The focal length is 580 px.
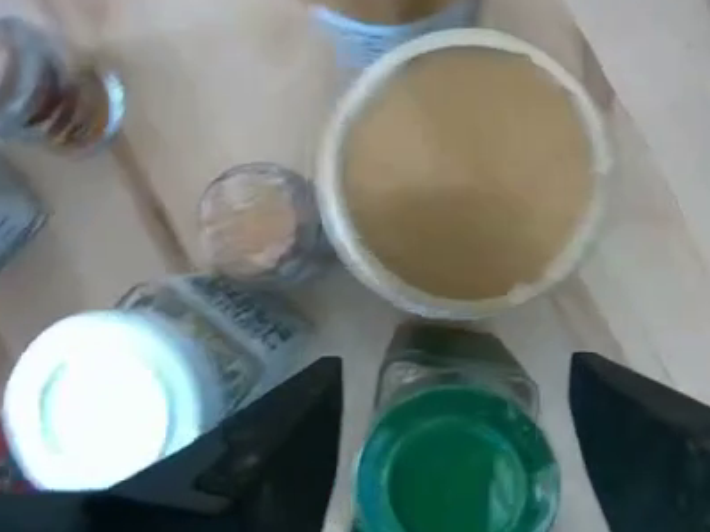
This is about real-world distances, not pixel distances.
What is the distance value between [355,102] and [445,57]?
0.79 inches

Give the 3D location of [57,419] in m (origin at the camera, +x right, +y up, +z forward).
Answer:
(-0.065, -0.034, 0.130)

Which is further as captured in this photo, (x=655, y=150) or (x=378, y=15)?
(x=655, y=150)

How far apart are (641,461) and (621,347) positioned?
0.157m

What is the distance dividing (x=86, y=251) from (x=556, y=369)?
0.195 metres

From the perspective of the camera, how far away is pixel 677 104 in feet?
0.698

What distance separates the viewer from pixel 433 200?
116mm

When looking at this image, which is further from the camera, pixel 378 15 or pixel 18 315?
pixel 18 315

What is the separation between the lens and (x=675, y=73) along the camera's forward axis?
21.2 centimetres

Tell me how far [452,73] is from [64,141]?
0.164m

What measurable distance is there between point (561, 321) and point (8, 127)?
8.16 inches

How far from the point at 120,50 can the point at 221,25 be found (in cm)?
4.2

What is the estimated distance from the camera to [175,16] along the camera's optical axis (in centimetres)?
23.4

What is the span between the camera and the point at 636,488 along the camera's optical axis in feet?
0.251

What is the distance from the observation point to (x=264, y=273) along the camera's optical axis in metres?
0.174

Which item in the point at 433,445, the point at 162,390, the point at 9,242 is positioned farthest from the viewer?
the point at 9,242

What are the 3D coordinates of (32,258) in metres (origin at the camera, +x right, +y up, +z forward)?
(-0.131, 0.003, 0.245)

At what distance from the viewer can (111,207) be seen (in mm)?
240

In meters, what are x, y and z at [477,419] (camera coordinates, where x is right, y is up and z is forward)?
(0.022, -0.027, 0.101)

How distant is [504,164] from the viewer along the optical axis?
0.114m

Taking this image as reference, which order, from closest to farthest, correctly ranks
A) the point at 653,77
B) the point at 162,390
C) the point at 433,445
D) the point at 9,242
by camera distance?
the point at 433,445, the point at 162,390, the point at 653,77, the point at 9,242

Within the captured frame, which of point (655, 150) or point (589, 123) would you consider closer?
point (589, 123)

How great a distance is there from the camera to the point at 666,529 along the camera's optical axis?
6.9 centimetres
